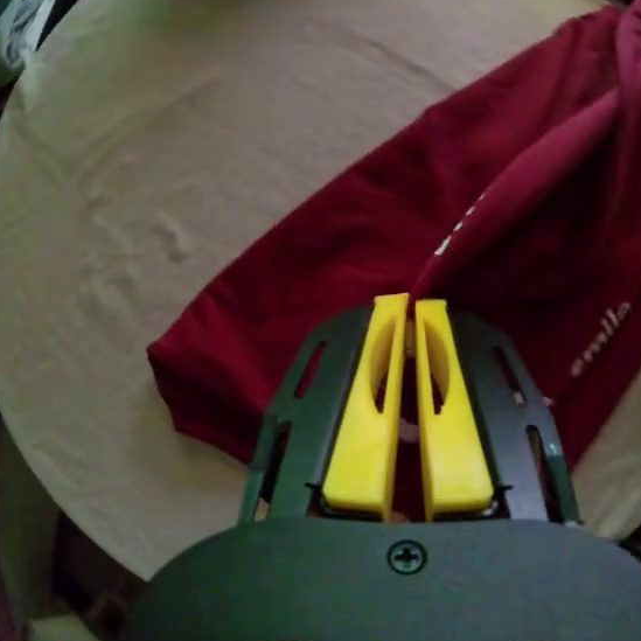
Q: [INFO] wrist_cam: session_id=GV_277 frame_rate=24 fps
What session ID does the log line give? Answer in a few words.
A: GV_277
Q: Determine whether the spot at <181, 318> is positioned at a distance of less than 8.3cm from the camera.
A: no
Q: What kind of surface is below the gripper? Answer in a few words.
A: A rounded surface covered with beige cloth
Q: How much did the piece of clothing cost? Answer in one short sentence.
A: The photo doesn't show what it cost, so I can't tell.
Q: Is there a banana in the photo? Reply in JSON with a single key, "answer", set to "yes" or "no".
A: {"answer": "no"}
